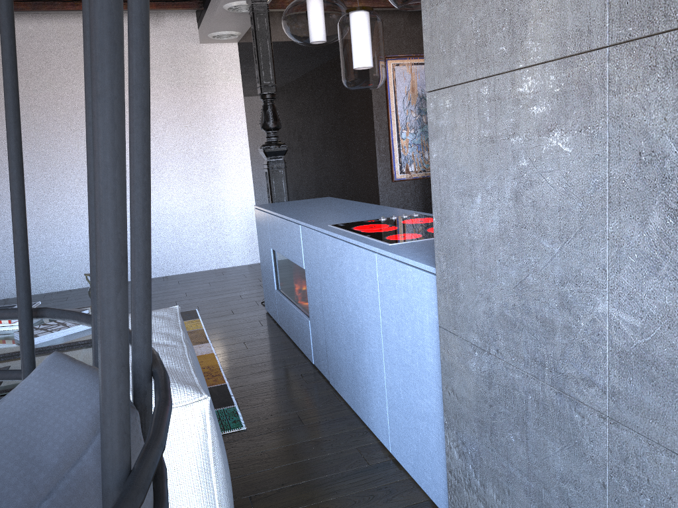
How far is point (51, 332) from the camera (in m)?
2.978
